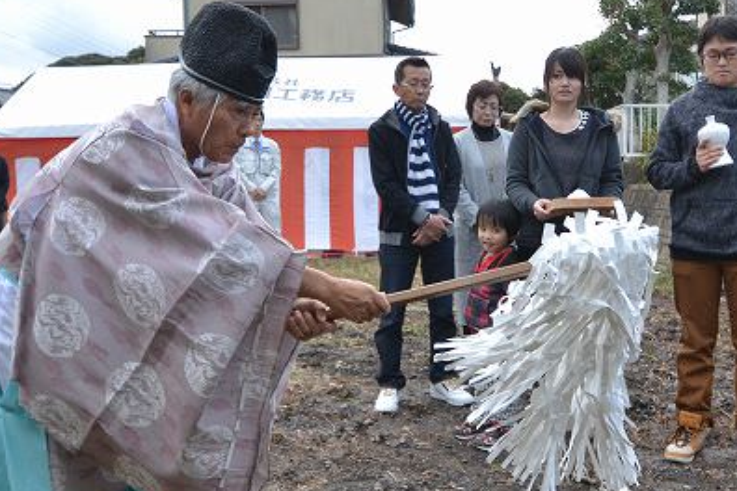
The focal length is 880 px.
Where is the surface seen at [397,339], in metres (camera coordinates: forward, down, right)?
(4.53, 0.48, 0.15)

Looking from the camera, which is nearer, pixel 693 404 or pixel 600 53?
pixel 693 404

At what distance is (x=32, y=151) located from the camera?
39.4ft

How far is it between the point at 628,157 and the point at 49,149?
303 inches

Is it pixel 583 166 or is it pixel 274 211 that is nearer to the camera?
pixel 583 166

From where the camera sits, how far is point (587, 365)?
3027mm

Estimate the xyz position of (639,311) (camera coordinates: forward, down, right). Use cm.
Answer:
(298, 23, 94)

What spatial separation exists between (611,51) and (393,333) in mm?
13809

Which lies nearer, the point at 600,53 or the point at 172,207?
the point at 172,207

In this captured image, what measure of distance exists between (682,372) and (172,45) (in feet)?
60.8

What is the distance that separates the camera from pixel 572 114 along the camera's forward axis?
153 inches

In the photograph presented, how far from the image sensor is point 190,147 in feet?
7.60

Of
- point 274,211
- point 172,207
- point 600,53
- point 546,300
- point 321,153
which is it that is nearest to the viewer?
point 172,207

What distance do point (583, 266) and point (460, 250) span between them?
7.43 ft

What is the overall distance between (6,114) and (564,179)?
33.4 feet

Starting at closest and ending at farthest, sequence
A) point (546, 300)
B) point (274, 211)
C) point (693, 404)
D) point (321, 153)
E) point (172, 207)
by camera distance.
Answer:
point (172, 207) → point (546, 300) → point (693, 404) → point (274, 211) → point (321, 153)

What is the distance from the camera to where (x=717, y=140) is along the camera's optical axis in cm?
335

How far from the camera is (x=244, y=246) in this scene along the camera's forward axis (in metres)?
2.13

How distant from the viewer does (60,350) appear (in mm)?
2078

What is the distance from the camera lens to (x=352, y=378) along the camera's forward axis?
5363 mm

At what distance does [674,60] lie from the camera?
16.7 meters

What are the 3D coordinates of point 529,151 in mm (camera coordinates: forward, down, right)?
(3911, -424, 728)

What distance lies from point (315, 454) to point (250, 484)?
1740 millimetres
